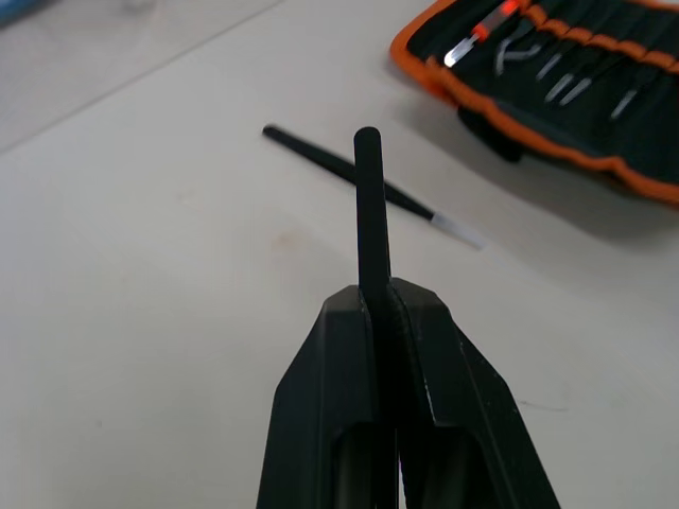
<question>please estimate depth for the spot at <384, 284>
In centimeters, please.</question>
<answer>9.3 cm.</answer>
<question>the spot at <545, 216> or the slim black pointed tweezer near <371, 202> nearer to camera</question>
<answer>The slim black pointed tweezer near <371, 202>.</answer>
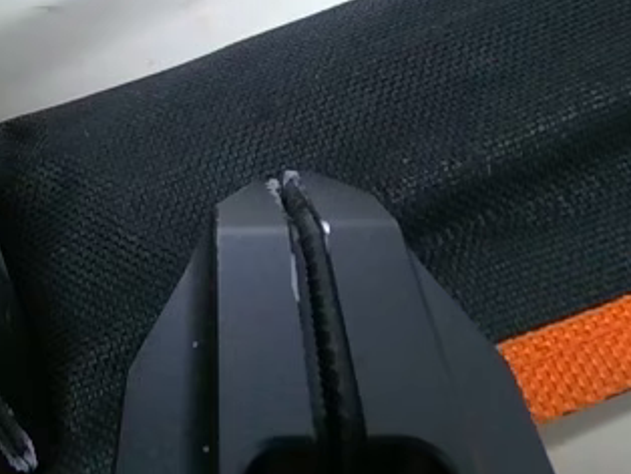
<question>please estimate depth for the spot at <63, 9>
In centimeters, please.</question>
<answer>15.1 cm.</answer>
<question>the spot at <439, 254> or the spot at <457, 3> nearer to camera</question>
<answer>The spot at <439, 254>.</answer>
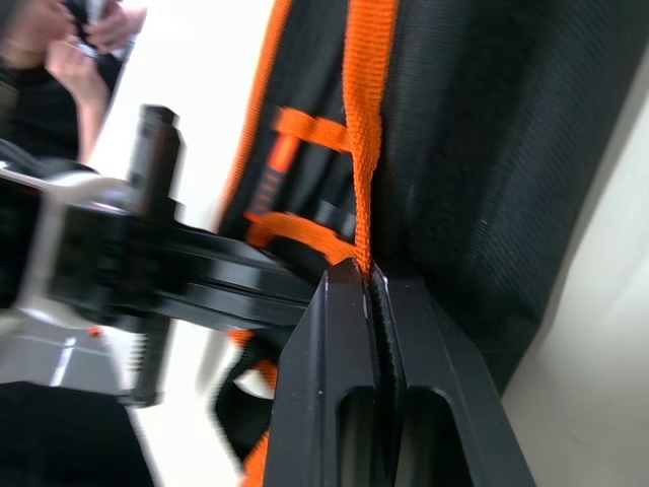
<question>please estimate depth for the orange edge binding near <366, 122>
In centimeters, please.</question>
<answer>9.8 cm.</answer>
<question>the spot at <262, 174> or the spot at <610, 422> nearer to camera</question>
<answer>The spot at <610, 422>.</answer>
